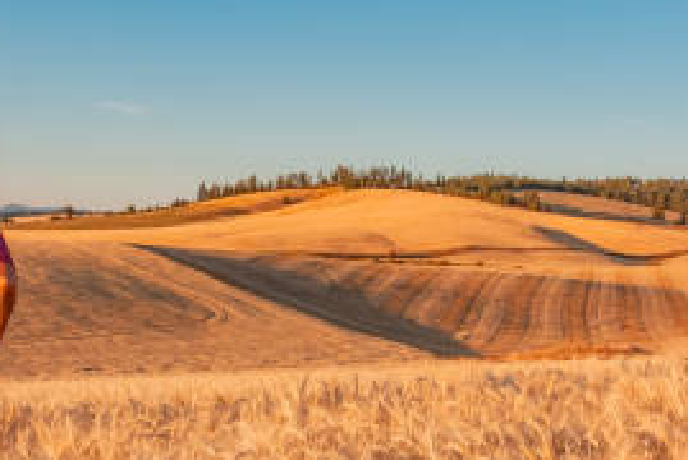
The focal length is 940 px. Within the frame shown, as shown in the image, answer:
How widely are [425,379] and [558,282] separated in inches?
1752

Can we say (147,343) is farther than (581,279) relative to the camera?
No

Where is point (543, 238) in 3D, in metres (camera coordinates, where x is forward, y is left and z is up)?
(79.81, -17.00, -0.84)

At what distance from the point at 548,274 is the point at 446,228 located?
27039 millimetres

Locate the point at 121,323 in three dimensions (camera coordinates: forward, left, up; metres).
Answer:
(33.84, 8.07, -3.42)

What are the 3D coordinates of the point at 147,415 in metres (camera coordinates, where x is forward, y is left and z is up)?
(5.75, 1.22, -1.15)

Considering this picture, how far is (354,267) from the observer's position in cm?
5311

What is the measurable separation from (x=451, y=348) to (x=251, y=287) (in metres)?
13.5

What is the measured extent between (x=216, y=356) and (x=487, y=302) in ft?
65.9

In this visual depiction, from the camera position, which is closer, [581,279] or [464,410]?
[464,410]

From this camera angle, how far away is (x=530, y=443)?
425 centimetres

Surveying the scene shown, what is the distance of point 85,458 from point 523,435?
1993 mm

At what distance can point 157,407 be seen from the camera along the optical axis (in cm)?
617

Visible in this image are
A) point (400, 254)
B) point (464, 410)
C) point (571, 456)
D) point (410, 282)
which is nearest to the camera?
point (571, 456)

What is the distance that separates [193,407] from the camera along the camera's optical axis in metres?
6.34

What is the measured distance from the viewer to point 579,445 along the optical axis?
411 cm

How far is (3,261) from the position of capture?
5.22 m

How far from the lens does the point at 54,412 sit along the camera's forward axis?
5.99m

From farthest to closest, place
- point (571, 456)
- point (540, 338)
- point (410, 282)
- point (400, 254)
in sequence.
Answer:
point (400, 254) → point (410, 282) → point (540, 338) → point (571, 456)

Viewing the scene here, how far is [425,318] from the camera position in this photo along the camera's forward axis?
144 feet

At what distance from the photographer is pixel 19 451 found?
4.06m

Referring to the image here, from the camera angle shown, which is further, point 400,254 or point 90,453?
point 400,254

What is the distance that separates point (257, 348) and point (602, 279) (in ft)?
89.5
